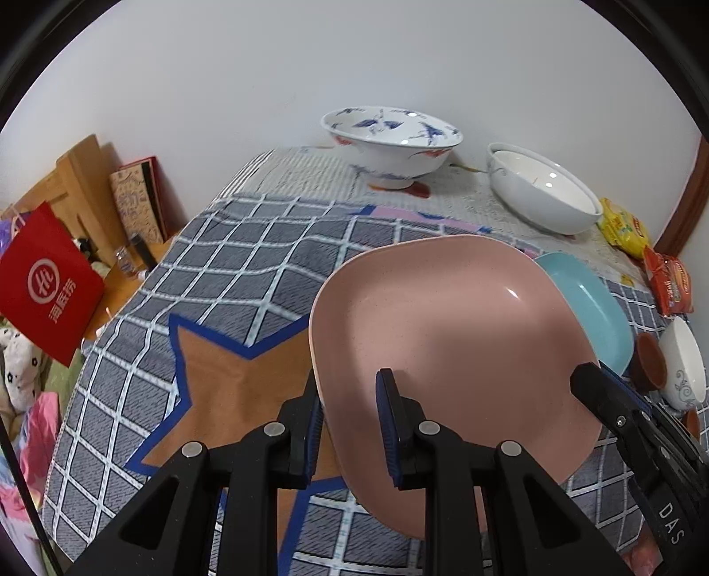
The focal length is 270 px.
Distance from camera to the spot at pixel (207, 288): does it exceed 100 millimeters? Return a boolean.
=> true
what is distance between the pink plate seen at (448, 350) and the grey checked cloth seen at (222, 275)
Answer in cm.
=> Close to 19 centimeters.
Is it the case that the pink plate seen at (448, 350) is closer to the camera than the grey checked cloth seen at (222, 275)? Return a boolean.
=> true
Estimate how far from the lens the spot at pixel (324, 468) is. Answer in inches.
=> Estimated at 6 inches.
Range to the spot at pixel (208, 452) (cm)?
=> About 7 centimeters.
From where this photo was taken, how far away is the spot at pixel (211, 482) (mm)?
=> It's about 61 millimeters away.
